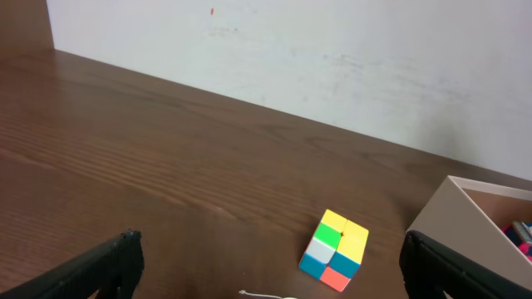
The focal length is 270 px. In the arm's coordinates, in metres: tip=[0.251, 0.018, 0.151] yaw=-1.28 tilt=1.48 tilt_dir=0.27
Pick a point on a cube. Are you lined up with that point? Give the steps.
Cube: pixel (331, 260)
Where the gripper would land if lowered vertically: below the image
Offset right in the image ≈ 0.096 m
Offset up in the image ≈ 0.103 m
Image right, in the arm's axes = (cos(yaw), sin(yaw)) = (cos(-1.28), sin(-1.28)) = (0.287, -0.958)
Image up, in the arm's axes = (-sin(yaw), cos(yaw)) = (0.958, 0.287)
Move = offset right × image right + offset up × image up = 0.096 × (0.287, -0.958) + 0.103 × (0.958, 0.287) = (0.126, -0.062) m
Goal = tip + move = (0.251, 0.018) + (0.126, -0.062) = (0.377, -0.044) m
Length of the move = √(0.126² + (-0.062)²) = 0.140 m
Lined up (within 0.02 m)? 0.140 ≥ 0.02, so no
